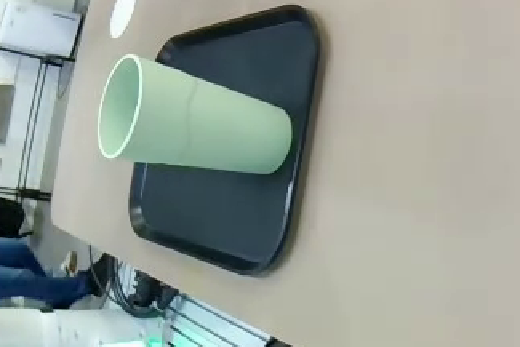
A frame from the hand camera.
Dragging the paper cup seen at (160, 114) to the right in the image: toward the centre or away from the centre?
Toward the centre.
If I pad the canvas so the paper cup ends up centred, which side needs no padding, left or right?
Right.
